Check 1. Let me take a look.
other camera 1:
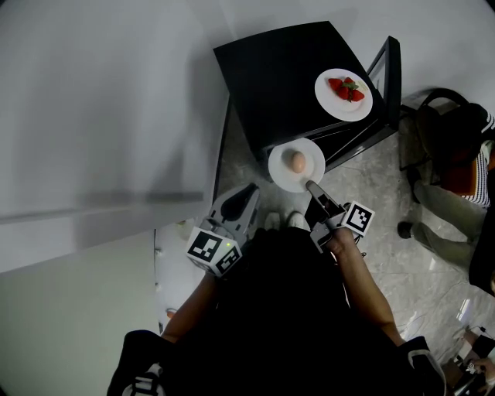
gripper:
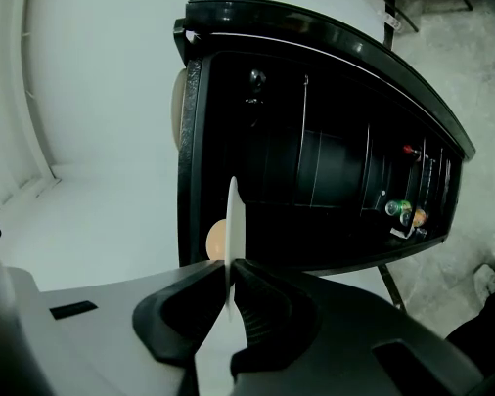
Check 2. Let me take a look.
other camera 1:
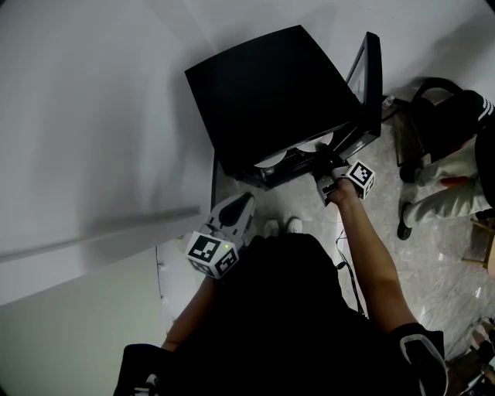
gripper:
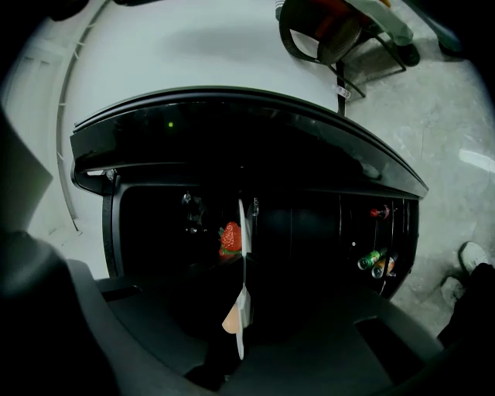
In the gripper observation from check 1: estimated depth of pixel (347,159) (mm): 513
